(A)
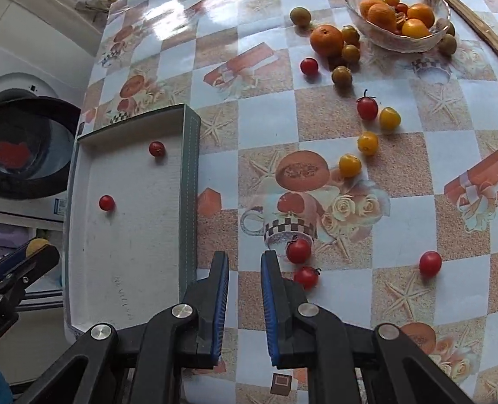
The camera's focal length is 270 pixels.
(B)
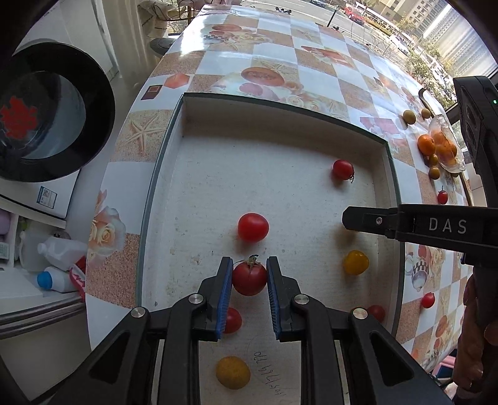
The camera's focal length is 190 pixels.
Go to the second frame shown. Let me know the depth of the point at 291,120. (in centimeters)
15.7 cm.
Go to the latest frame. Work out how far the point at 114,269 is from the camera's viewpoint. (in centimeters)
12.6 cm.
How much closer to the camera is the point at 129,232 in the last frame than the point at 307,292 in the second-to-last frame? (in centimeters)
10.1 cm.
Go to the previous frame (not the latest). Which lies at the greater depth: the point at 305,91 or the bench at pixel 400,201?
The point at 305,91.
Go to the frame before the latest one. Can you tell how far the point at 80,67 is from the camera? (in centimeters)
109.0 cm.
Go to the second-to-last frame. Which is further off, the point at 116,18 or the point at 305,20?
The point at 116,18.
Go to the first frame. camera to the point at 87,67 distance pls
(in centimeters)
115.0 cm.
